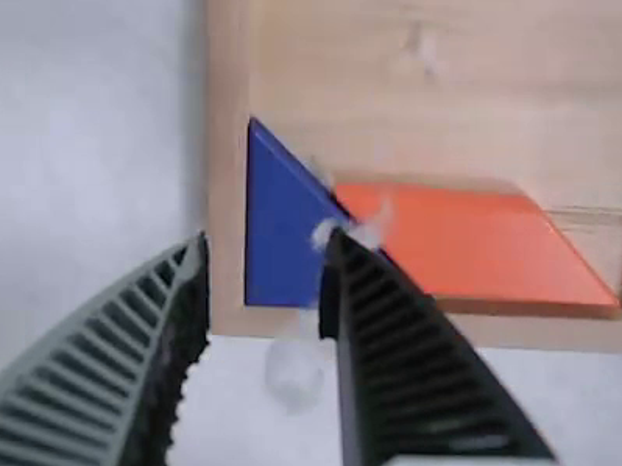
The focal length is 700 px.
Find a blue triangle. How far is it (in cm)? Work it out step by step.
Pixel: (289, 201)
Edges: (247, 212), (345, 214)
Span in pixels = √((345 - 247)² + (214 - 212)²) = 98 px
Actual span ≈ 2.4 cm
Depth = focal length × actual span / span in pixels = 700 × 2.4 / 98 = 17.1 cm
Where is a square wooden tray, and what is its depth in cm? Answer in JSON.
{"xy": [441, 7], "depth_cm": 16.0}
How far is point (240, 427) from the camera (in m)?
0.196
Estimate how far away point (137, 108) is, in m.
0.170
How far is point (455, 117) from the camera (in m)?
0.167
